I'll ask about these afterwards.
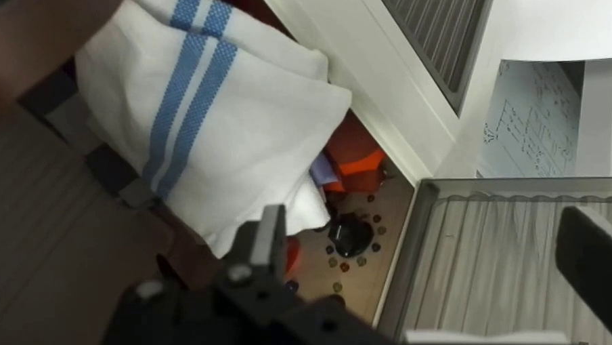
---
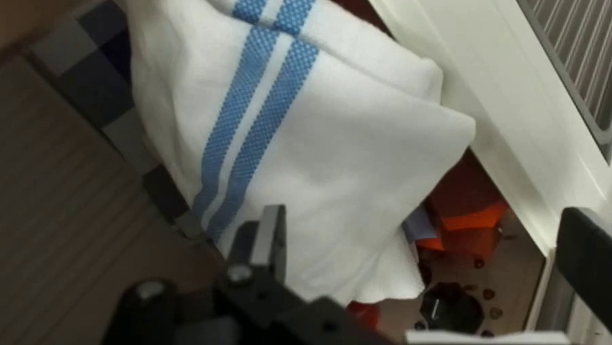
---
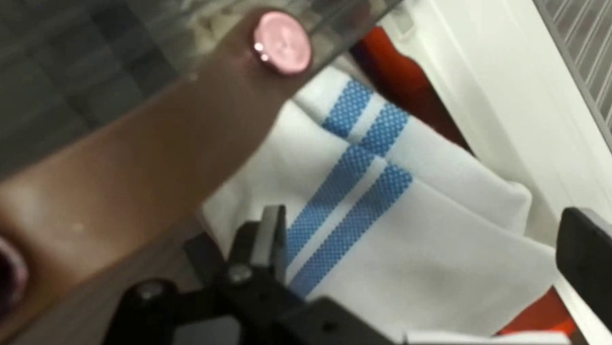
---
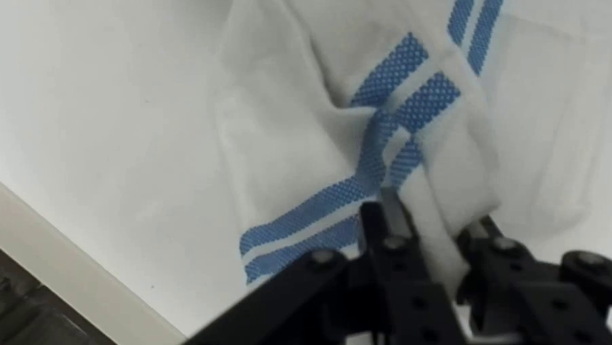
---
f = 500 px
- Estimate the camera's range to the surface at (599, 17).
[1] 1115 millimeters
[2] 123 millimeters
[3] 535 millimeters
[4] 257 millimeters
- [4]
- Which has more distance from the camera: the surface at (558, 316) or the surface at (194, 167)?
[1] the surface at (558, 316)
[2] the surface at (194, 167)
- [2]
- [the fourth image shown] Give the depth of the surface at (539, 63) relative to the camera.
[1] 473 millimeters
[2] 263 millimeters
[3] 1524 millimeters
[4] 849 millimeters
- [2]
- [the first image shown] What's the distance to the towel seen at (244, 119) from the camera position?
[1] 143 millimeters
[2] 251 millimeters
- [2]
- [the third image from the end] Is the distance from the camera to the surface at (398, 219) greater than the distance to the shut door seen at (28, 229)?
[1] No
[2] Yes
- [1]
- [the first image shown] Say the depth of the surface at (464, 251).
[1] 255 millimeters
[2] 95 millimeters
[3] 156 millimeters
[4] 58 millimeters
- [1]
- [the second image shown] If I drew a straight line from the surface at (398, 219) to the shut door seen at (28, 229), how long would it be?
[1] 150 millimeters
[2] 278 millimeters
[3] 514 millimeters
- [2]
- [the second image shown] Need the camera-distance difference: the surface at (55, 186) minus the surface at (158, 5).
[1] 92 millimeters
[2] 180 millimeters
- [2]
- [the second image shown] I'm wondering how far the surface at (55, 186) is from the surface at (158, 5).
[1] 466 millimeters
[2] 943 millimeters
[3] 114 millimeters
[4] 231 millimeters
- [4]
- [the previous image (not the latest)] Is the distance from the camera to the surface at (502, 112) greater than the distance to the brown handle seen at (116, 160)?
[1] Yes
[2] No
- [1]
